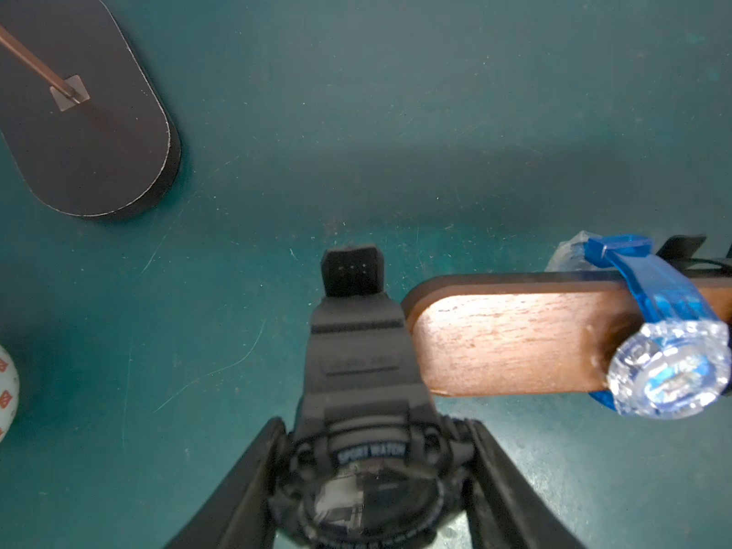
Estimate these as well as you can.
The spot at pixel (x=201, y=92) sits 285 mm from the camera.
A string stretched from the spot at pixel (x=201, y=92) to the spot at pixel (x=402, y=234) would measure 224 mm.
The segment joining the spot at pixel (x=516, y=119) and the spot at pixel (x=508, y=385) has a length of 263 mm.
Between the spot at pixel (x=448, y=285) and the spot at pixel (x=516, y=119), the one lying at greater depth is the spot at pixel (x=516, y=119).
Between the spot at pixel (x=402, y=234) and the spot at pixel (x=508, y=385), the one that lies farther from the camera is the spot at pixel (x=402, y=234).
